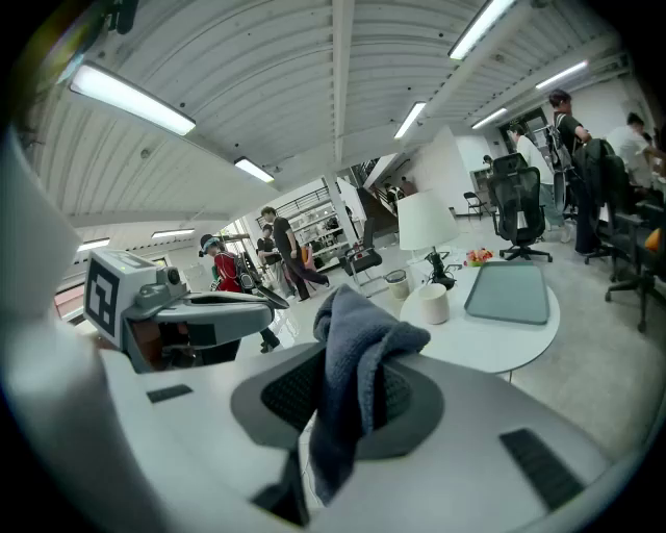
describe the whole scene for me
it's a bright, open indoor workspace with a white ribbed ceiling, strip lights and several people standing around among black office chairs. up close, a gripper is holding a dark blue-grey cloth, next to a round white table with a lamp, a tray and a few small items on it. there's also a white device with a black and white square marker on the left.
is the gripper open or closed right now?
looks closed
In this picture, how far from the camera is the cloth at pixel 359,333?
About 0.08 meters.
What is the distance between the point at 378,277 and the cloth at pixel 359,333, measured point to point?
roughly 2.53 meters
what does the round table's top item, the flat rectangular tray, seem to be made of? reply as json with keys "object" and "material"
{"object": "tray", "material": "plastic"}
